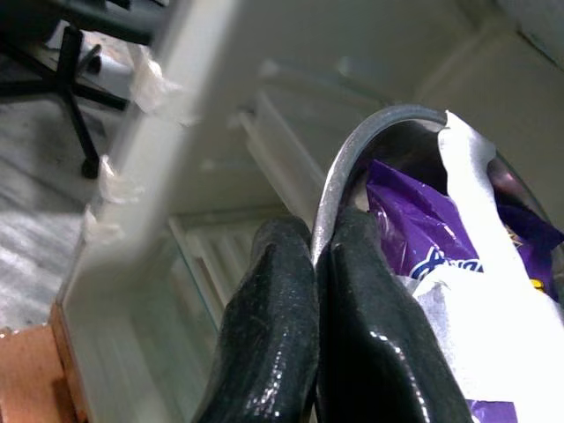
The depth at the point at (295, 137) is 11.3 inches.
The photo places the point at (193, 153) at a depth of 14.4 inches.
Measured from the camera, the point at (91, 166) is 37.2 inches away.
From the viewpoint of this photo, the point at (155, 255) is 18.7 inches away.
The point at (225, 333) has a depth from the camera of 2.4 inches.
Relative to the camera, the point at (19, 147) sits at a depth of 36.4 inches.
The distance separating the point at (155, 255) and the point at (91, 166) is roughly 23.7 inches.
